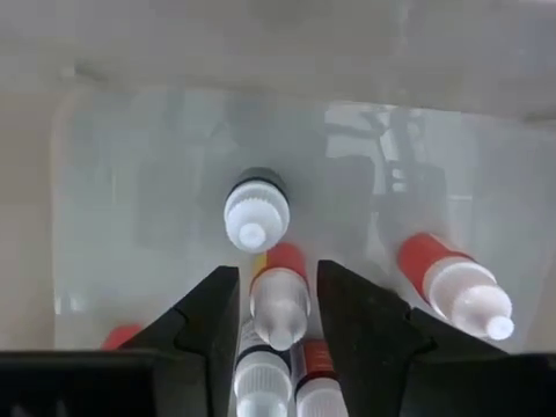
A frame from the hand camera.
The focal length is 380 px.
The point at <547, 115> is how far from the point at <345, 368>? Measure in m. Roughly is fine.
0.11m

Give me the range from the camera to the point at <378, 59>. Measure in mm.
127mm

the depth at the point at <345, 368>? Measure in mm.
87mm

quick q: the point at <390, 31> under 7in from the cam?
yes

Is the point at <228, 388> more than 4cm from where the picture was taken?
yes

